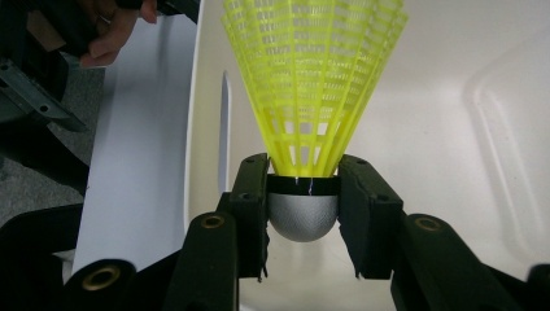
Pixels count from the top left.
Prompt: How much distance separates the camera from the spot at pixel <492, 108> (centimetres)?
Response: 26.4cm.

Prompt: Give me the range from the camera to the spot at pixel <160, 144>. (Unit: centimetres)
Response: 28.0cm.

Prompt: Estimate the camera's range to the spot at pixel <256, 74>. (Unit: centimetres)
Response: 8.7cm.

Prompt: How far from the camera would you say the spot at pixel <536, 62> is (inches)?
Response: 8.8in.

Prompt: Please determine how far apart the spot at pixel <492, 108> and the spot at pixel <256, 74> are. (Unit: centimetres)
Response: 27.6cm.

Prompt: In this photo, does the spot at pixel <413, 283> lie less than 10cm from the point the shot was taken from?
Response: Yes.

